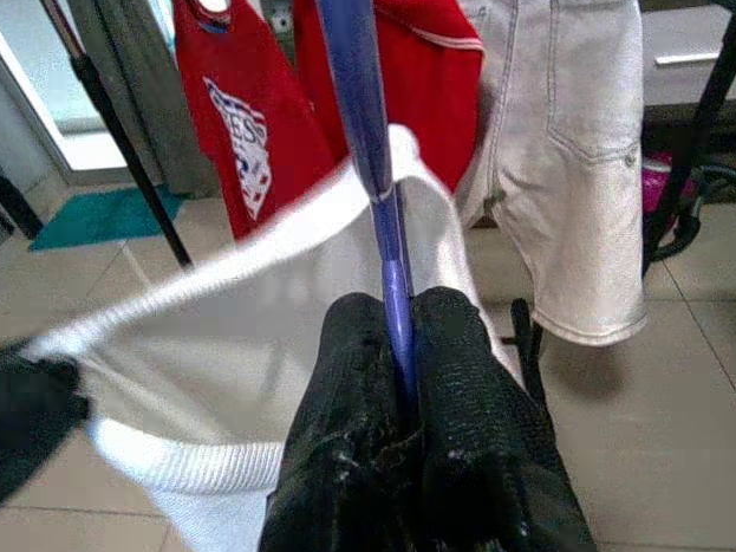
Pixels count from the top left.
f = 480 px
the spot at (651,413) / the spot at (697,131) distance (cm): 51.8
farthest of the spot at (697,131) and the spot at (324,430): spot at (697,131)
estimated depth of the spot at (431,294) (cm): 9.2
